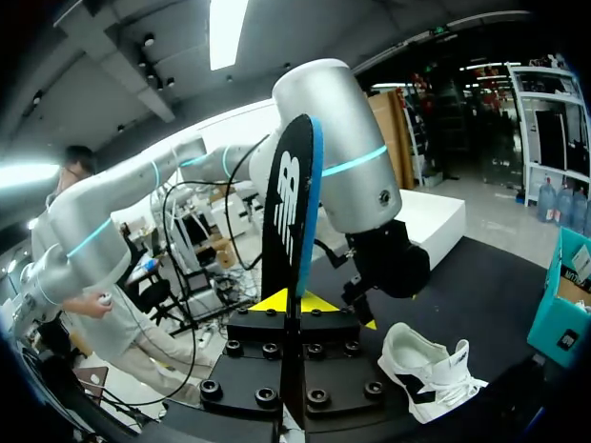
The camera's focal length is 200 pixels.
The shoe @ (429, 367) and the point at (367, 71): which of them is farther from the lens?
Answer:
point at (367, 71)
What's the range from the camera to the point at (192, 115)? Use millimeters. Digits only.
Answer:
3895
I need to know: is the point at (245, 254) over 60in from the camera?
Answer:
Yep
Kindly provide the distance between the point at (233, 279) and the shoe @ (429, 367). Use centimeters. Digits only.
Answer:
218.9
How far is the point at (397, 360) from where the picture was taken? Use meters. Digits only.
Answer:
0.301
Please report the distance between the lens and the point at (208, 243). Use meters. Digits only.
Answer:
3.950
